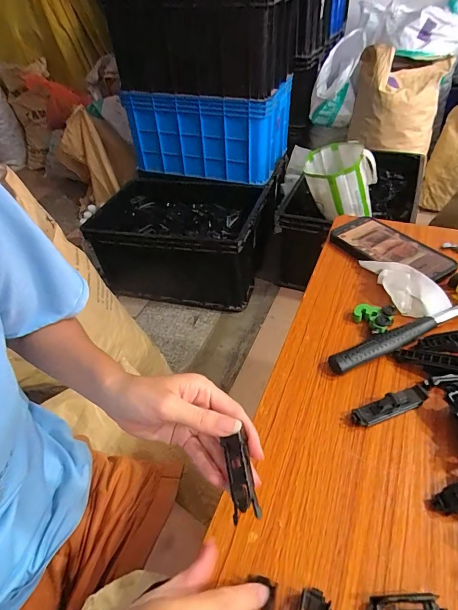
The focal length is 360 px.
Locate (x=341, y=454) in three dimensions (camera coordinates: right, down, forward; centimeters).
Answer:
(9.9, 13.2, 31.2)

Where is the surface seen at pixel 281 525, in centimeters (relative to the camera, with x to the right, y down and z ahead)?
(4.1, 17.1, 27.6)

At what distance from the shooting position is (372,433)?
324 millimetres

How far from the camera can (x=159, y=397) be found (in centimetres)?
26.8

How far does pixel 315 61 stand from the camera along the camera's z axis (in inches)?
73.79

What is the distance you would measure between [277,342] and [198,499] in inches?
28.92

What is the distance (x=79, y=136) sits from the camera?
1717 millimetres

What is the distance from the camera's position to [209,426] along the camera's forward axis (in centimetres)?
26.6

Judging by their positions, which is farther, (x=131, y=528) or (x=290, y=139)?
(x=290, y=139)

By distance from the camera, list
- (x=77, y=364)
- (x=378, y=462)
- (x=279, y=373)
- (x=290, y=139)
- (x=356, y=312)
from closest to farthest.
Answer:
(x=378, y=462) → (x=77, y=364) → (x=279, y=373) → (x=356, y=312) → (x=290, y=139)

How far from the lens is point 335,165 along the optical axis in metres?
1.214

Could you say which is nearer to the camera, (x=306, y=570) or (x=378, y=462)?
(x=306, y=570)

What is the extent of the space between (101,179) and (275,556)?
1.853 m

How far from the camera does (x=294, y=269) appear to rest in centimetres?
176.5

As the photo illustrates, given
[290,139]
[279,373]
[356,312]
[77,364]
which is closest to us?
[77,364]

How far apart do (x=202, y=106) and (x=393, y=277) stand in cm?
121.2

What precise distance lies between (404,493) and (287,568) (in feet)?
0.361

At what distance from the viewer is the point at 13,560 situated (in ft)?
1.137

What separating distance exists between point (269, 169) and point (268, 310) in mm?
612

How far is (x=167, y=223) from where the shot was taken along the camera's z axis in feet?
4.848

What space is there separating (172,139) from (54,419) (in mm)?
1306

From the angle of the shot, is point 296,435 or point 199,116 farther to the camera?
point 199,116

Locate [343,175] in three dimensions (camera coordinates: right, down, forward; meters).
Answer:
(0.331, -0.373, 1.025)
